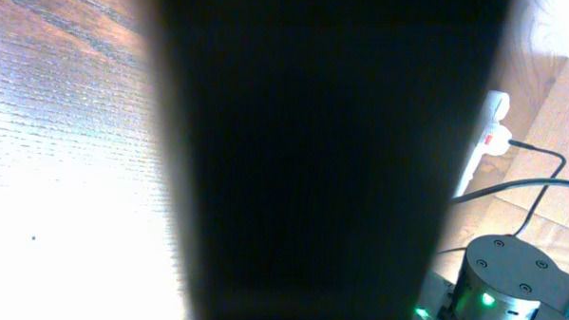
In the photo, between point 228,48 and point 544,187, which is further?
point 544,187

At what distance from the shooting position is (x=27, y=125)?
16.2 cm

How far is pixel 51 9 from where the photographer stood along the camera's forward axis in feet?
0.49

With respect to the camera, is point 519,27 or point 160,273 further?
point 519,27

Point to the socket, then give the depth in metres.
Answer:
(490, 133), 0.514 metres

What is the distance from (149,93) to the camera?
0.19 metres

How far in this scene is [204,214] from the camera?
242 millimetres

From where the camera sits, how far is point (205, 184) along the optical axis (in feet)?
0.76

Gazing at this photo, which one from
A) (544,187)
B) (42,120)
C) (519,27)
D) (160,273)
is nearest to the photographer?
(42,120)

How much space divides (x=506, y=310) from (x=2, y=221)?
0.31m

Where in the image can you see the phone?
(322, 161)

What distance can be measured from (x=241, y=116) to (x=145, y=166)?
0.07 m

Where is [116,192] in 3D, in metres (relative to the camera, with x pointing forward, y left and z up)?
(0.205, 0.112, -0.021)

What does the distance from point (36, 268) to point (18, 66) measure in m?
0.12

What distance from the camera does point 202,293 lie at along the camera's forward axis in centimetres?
27.2

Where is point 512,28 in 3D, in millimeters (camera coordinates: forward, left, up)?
(502, -375, 216)

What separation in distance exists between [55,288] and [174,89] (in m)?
0.15

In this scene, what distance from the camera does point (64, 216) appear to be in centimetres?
19.0

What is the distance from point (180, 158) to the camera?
0.727ft
